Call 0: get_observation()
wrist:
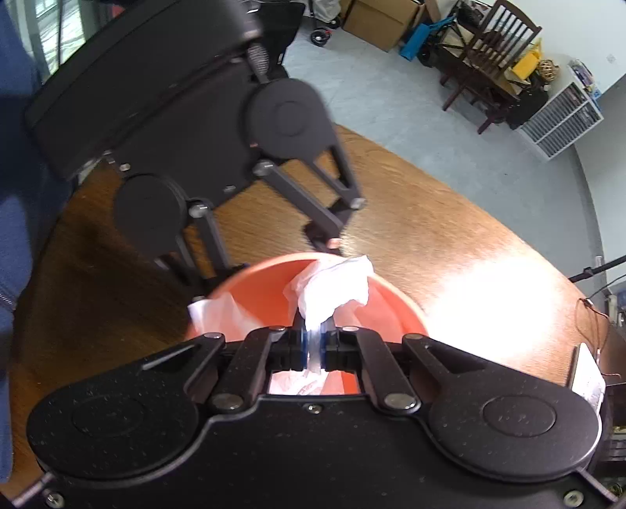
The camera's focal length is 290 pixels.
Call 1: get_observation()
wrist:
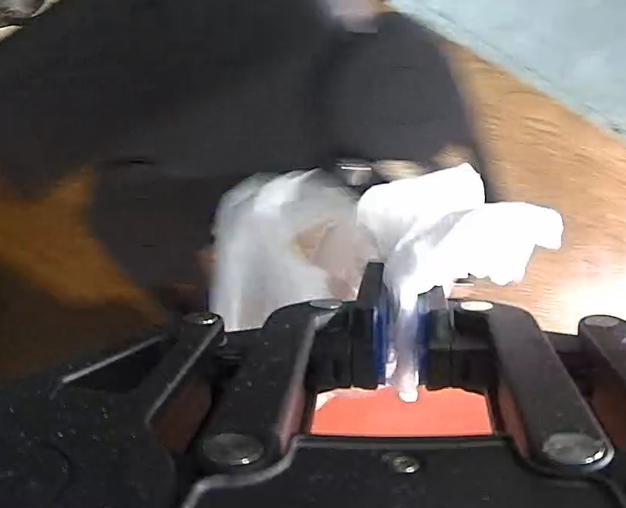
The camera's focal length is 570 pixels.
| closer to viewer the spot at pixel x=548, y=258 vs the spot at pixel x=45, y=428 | spot at pixel x=45, y=428 |
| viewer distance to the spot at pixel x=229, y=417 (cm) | 6.9 |
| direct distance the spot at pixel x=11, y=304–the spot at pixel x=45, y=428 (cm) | 32.0 |
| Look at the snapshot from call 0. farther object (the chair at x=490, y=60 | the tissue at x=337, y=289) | chair |
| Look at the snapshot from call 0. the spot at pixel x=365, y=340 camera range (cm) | 9.2 |
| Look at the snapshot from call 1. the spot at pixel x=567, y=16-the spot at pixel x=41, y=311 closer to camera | spot at pixel x=41, y=311 |
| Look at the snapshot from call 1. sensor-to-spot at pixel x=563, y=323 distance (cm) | 43.2 |
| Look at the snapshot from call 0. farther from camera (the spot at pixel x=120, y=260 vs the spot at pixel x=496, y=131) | spot at pixel x=496, y=131 |
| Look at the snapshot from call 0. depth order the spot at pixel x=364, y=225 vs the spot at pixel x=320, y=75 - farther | spot at pixel x=320, y=75 |
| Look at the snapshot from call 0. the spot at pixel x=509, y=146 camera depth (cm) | 200.0 |
